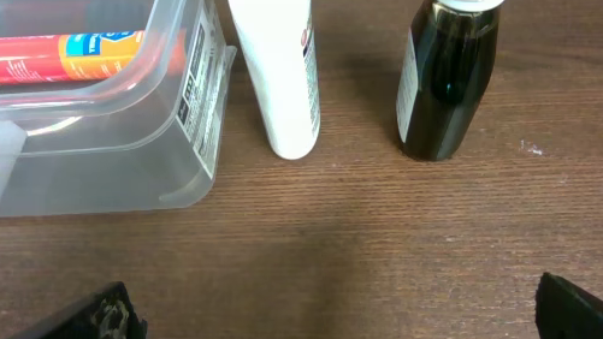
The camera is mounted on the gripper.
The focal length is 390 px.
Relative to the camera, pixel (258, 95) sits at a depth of 6.9 in.
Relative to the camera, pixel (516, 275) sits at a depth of 6.9 in.
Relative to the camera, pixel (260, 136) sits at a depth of 9.0 in.
